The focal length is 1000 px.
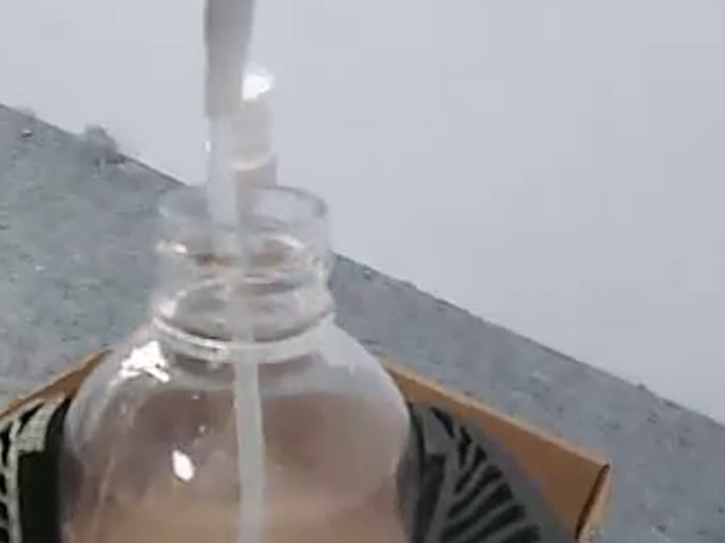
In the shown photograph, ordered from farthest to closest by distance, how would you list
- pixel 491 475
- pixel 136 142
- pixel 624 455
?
pixel 136 142, pixel 624 455, pixel 491 475

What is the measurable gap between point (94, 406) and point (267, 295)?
2.6 centimetres

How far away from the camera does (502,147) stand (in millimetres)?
531

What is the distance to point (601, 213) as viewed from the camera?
0.518 m

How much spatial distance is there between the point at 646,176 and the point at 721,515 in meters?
0.160

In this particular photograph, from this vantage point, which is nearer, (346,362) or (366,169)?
(346,362)

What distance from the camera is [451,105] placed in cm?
53.7

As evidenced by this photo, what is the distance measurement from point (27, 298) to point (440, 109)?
0.778 feet

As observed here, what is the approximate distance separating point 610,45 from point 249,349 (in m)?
0.417

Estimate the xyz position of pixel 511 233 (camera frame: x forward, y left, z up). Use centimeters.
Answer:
(54.8, -8.0, 2.1)

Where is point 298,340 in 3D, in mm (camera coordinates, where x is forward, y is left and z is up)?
(110, 7, -8)

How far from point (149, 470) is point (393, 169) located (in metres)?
0.470

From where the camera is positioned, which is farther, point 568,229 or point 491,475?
point 568,229

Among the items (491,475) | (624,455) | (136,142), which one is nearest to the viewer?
(491,475)

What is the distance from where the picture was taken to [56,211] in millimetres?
572

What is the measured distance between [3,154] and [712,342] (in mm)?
431

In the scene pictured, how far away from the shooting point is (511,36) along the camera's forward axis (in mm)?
507

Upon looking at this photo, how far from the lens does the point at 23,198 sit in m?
0.575

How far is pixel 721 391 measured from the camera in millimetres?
519

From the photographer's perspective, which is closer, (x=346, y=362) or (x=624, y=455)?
(x=346, y=362)

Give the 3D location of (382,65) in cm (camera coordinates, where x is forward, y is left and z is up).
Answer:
(54.6, -1.1, 11.3)

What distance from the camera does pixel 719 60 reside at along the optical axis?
1.530 feet

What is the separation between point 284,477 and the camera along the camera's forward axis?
0.352 ft
